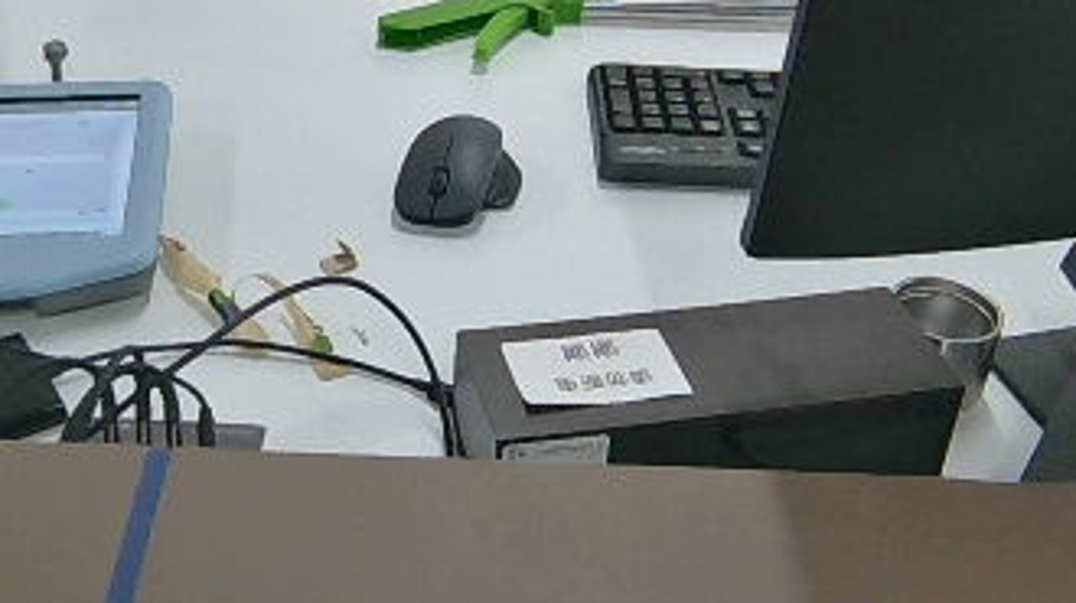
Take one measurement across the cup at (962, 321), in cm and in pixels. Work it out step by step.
Physical size: about 5.5 cm
Opposite edges: (929, 277), (993, 363)
Apparent size = sqrt((993 - 929)^2 + (363 - 277)^2) = 107 px
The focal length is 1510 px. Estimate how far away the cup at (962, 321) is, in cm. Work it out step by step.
Distance from the camera = focal length * physical size / apparent size = 1510 * 5.5 / 107 = 77.6 cm
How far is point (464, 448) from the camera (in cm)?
73.1
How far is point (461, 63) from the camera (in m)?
1.100
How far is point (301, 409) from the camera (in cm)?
78.4
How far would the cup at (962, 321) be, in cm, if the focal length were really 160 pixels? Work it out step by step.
Distance from the camera = focal length * physical size / apparent size = 160 * 5.5 / 107 = 8.2 cm
